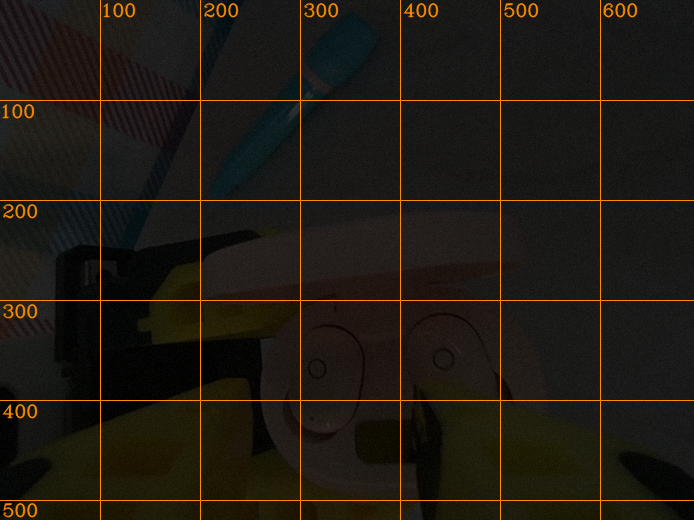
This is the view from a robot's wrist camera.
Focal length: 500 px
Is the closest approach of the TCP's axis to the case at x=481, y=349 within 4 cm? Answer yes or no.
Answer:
yes
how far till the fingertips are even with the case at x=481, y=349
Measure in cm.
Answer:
0.6
